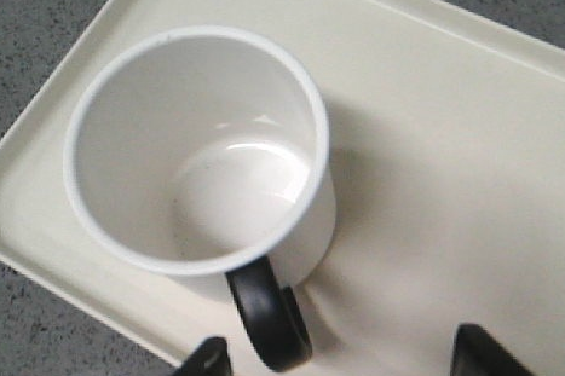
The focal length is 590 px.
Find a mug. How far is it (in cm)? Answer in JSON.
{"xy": [195, 166], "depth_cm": 29.6}
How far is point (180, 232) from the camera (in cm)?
28.2
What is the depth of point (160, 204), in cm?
26.8
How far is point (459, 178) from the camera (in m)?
0.29
